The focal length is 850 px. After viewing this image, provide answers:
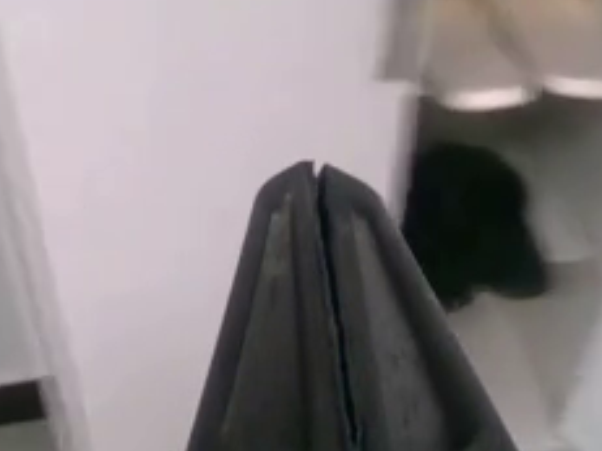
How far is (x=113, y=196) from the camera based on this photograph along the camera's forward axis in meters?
0.59

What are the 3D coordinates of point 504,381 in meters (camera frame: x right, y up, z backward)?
(0.238, -0.185, -1.014)

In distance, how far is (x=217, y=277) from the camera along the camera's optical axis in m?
0.67

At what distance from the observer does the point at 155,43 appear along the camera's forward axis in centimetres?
52.5

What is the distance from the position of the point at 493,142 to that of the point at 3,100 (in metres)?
0.62

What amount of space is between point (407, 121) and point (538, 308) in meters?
0.46

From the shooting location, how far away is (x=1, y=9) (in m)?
0.48

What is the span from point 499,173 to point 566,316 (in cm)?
17.9

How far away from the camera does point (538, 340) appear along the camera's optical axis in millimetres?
1012

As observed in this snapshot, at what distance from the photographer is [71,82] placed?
1.723ft

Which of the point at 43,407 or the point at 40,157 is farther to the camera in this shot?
the point at 43,407

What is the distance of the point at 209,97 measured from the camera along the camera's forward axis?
562mm

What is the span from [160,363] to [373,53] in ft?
1.05

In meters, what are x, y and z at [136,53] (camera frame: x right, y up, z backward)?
(-0.104, 0.108, -0.525)

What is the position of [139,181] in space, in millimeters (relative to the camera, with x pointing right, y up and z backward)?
(-114, 31, -589)

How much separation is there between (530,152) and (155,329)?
0.50 meters

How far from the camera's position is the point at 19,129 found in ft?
1.76

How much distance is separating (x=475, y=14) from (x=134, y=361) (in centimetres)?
41.2

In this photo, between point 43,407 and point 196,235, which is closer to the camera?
point 196,235

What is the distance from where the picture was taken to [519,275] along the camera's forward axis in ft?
2.70

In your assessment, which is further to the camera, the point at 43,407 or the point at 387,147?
the point at 43,407
